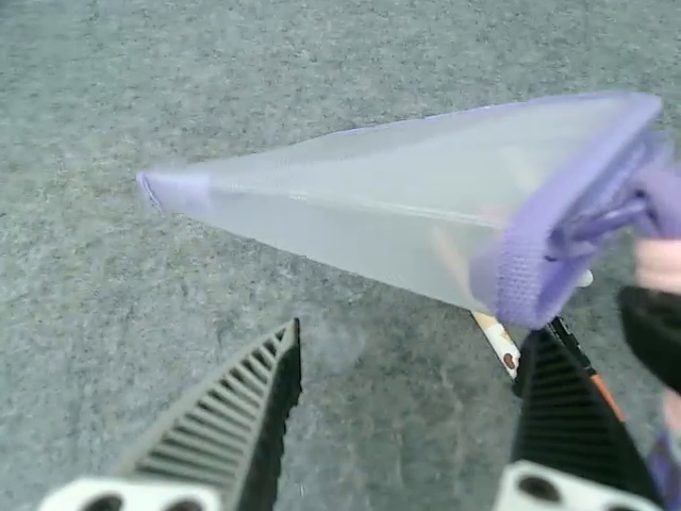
Q: How much further away from here is the point at <326, 55> than the point at <495, 428>? Round it. Tell me briefly.
A: With the point at <495, 428> set to zero depth, the point at <326, 55> sits at 13 centimetres.
Q: How much further away from here is the point at <513, 46> than the point at <242, 435>? Round it. Tell me briefly.
A: With the point at <242, 435> set to zero depth, the point at <513, 46> sits at 30 centimetres.
Q: How much further away from here is the point at <150, 377> than the point at <355, 265>? Round it. Tell me briefly.
A: With the point at <355, 265> set to zero depth, the point at <150, 377> sits at 9 centimetres.
Q: If you stretched a string from the point at <47, 67> straight to the point at <326, 55>, how long would it be? Round it. Tell me briefly.
A: The distance from the point at <47, 67> to the point at <326, 55> is 20 centimetres.
Q: Based on this photo, what's the distance between the point at <513, 46> and the point at <355, 265>? Round it. Tell me briefly.
A: Going straight from the point at <513, 46> to the point at <355, 265> covers 31 centimetres.
